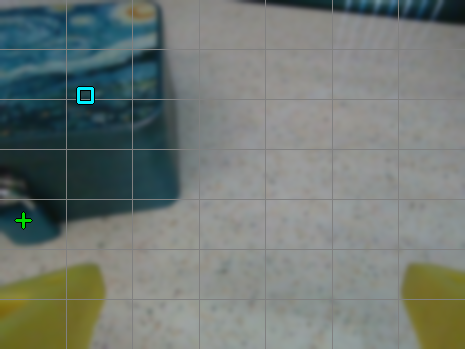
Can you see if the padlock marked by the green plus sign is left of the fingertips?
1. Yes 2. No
1
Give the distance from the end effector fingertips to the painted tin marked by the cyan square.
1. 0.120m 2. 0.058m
1
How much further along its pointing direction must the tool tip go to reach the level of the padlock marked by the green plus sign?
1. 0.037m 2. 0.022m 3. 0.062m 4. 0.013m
3
